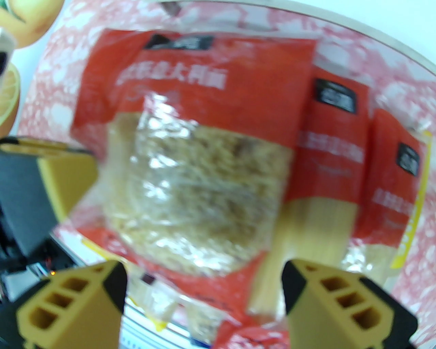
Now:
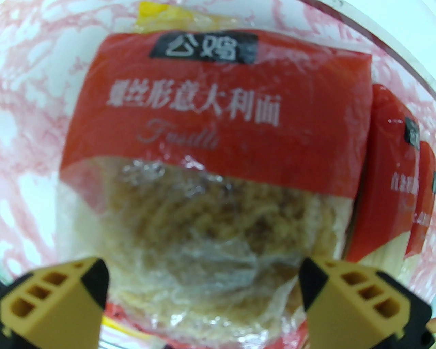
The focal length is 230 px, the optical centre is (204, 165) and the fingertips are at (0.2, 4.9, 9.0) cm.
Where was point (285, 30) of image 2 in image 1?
[244, 29]
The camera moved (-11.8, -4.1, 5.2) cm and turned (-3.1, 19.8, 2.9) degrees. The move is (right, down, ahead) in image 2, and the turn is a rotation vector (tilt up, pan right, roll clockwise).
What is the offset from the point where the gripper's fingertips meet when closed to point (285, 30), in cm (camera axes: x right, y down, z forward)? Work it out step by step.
Same point in image 1: (244, 29)
Lens distortion: too large to triangulate
Depth by eye ≈ 18.0 cm
Right of the camera ≈ 7.9 cm
Down from the camera ≈ -13.1 cm
From the fingertips = (right, down, depth) - fingertips = (7.9, -13.1, 18.0) - (0.2, 4.9, 9.0) = (7.7, -18.0, 9.0) cm
Would closing now pinch that exact spot? no
